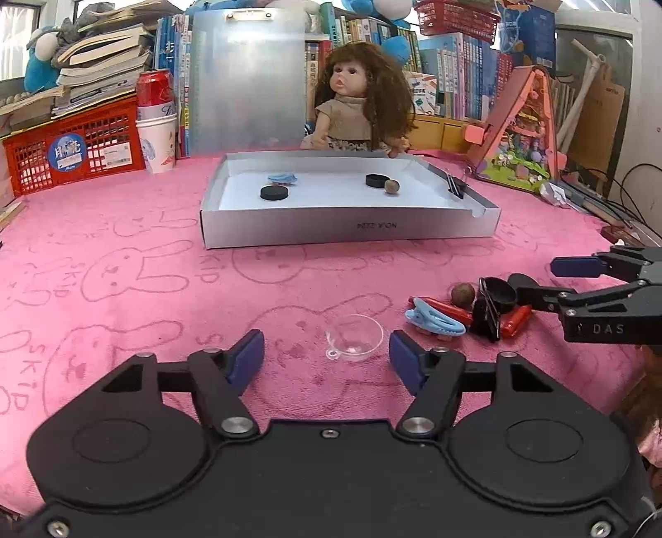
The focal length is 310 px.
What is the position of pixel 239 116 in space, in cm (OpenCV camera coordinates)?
(-17.3, -27.7, 53.0)

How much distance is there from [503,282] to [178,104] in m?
0.584

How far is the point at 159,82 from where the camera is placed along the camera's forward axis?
0.380m

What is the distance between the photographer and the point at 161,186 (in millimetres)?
401

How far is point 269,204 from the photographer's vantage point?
34.2 cm

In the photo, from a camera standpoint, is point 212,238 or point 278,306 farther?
point 212,238

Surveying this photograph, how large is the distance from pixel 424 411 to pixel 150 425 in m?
0.062

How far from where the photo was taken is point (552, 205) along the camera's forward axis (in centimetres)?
45.2

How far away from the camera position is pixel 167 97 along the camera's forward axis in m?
0.405

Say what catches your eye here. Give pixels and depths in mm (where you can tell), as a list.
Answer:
- doll (360, 112): 495 mm
- clear plastic cup (354, 336)
- red basket (75, 149): 429 mm
- silver box (350, 232): 271 mm
- blue hair clip (435, 321): 179 mm
- nut (462, 294): 204 mm

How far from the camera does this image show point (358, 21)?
0.529 m

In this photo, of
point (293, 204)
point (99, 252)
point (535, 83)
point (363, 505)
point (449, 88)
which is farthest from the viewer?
point (449, 88)

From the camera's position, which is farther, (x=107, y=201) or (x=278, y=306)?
(x=107, y=201)

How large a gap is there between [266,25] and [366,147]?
32.1 cm

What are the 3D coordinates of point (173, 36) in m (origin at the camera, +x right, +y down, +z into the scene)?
(-0.289, -0.413, 0.400)

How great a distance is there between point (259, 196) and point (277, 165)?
107 mm

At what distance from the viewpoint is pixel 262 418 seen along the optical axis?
0.132 m

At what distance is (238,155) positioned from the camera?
424 mm
